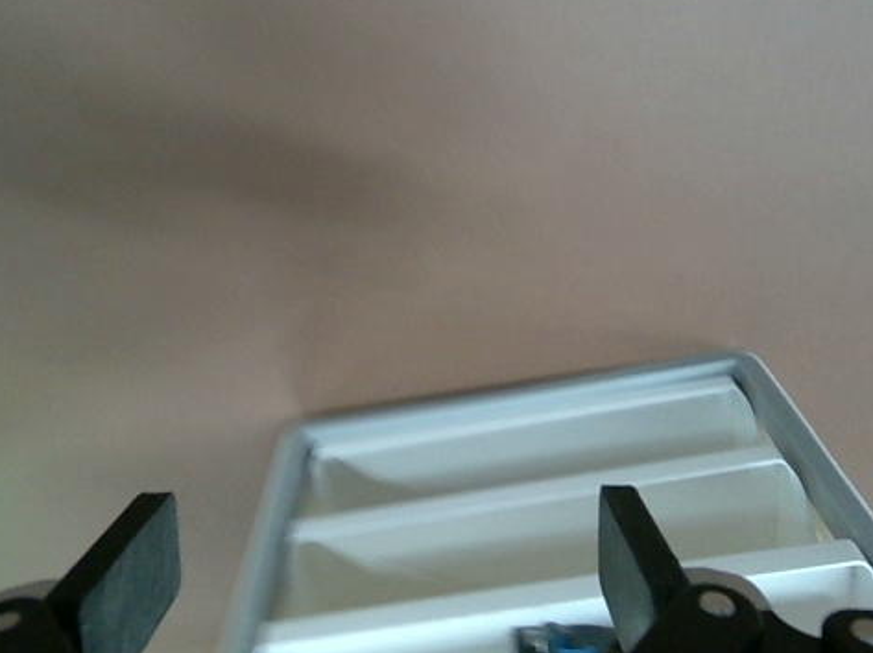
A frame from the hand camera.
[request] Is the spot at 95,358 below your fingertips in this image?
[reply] no
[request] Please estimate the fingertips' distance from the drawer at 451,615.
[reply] about 169 mm
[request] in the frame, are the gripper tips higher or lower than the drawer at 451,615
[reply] higher
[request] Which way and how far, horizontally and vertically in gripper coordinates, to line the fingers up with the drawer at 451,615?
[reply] right: 16 mm and down: 110 mm
